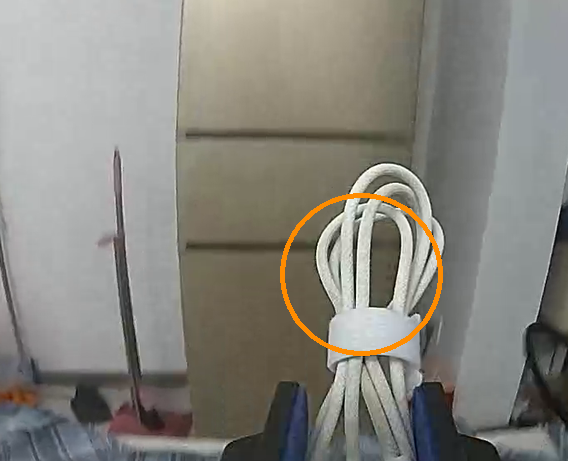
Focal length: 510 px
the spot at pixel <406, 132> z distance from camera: 1.10 m
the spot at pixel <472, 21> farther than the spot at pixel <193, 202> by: 0.22 m
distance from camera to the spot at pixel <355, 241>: 0.13 m
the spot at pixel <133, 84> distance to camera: 1.48 m
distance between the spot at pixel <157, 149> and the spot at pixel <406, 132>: 0.80 m
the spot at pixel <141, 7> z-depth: 1.41 m
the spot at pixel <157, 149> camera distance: 1.54 m
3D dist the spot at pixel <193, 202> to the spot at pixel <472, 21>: 0.94 m
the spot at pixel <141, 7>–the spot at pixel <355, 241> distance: 1.52 m
